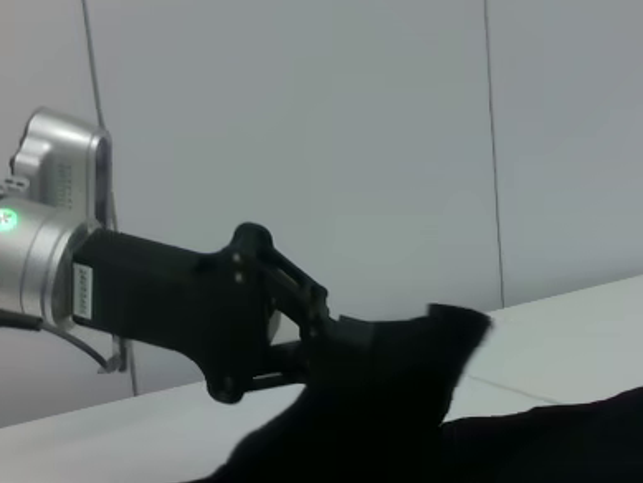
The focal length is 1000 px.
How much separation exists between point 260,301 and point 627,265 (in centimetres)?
72.3

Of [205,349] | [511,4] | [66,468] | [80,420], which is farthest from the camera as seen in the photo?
[511,4]

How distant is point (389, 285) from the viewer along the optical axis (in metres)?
1.00

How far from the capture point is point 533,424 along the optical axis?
2.171 ft

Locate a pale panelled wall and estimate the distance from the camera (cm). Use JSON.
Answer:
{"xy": [465, 60], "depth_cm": 101.2}

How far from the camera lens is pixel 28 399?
860 mm

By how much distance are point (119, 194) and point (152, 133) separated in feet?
0.20

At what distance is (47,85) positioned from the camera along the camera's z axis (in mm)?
846

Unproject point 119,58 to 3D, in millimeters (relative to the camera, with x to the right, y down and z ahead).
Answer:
(-173, -157, 868)

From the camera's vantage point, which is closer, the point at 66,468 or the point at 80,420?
the point at 66,468

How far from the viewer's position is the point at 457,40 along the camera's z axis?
1005mm

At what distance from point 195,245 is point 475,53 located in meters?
0.35

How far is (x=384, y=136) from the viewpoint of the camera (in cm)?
98.2

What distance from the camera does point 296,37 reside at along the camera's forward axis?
93.3 cm

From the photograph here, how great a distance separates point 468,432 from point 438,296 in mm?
395

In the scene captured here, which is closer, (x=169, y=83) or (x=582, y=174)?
(x=169, y=83)

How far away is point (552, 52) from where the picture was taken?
41.50 inches

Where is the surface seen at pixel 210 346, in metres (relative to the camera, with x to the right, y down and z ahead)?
(-0.057, 0.054, 0.513)
